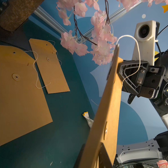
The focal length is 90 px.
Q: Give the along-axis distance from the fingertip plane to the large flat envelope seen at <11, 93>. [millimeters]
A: The large flat envelope seen at <11, 93> is 176 mm ahead.
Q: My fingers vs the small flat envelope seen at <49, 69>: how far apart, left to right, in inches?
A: 8.2 in to the left, more or less.
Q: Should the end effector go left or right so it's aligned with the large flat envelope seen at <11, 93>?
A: It's left for the large flat envelope seen at <11, 93>.
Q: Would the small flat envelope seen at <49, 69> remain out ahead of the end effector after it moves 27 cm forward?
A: Yes
